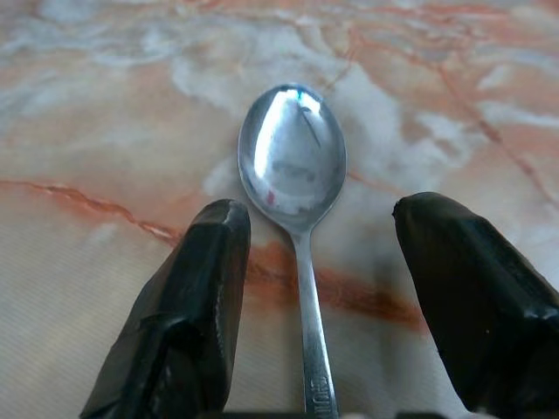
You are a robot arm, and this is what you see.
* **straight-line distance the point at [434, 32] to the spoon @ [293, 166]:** 12.7 cm.
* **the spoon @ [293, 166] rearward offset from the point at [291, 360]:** 2.7 cm.
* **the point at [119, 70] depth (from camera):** 18.9 cm.
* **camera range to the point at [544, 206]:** 12.5 cm.
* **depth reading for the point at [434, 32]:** 18.9 cm.
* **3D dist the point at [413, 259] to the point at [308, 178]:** 4.7 cm.
